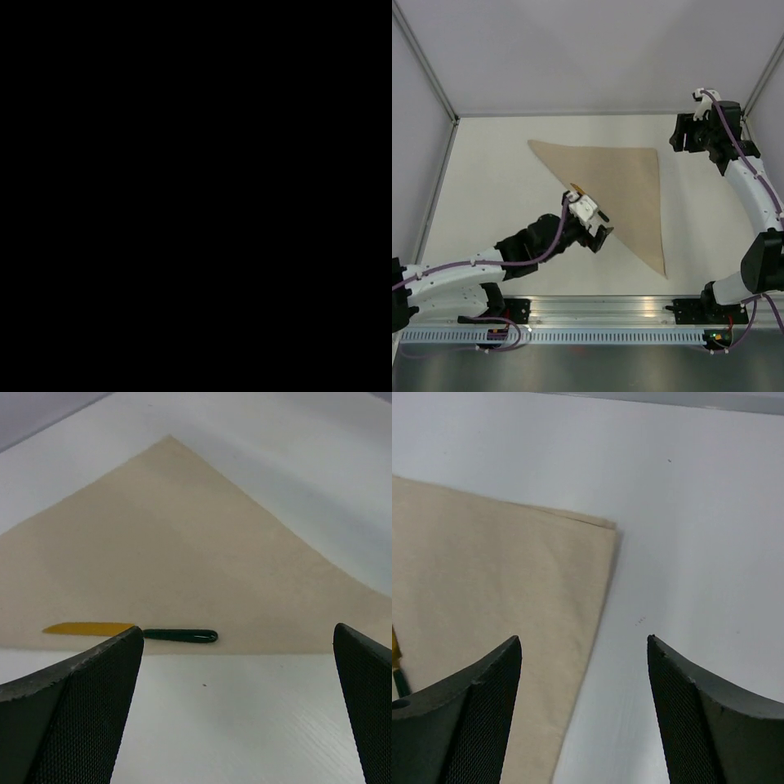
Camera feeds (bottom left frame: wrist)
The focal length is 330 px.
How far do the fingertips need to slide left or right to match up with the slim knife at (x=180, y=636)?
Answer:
About 0.060 metres left, I think.
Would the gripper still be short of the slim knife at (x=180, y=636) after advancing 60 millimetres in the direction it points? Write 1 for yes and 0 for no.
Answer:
1
